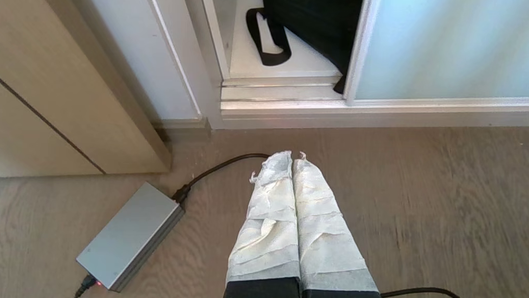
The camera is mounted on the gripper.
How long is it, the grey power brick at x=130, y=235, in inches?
At full length, the grey power brick at x=130, y=235 measures close to 8.7 in.
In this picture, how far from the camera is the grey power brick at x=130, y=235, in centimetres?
In camera coordinates, the grey power brick at x=130, y=235 has a depth of 71.6 cm.
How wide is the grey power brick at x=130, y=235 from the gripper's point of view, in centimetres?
The real width of the grey power brick at x=130, y=235 is roughly 11.5 cm.
